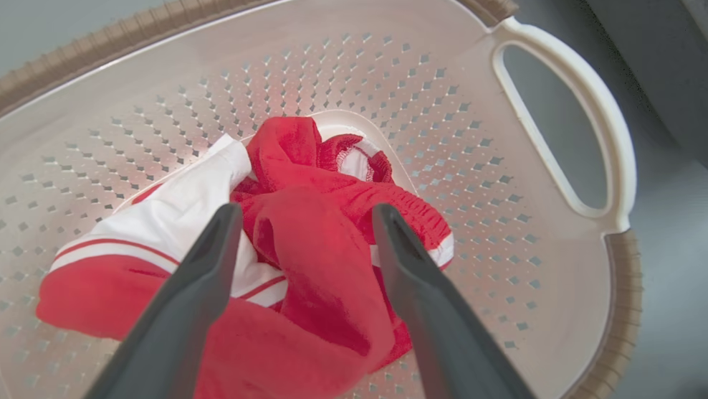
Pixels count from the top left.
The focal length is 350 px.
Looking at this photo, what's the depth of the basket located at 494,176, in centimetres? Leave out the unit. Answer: 22.5
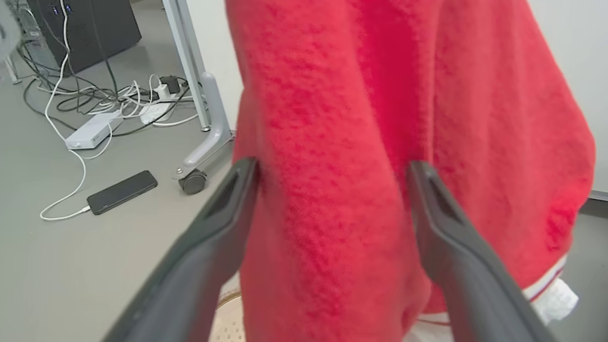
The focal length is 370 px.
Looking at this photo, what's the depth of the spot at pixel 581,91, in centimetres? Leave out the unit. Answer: 56.1
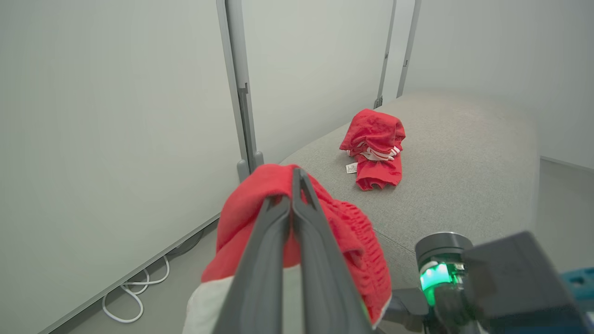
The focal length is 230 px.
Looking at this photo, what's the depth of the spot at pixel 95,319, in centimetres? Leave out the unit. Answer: 58.5
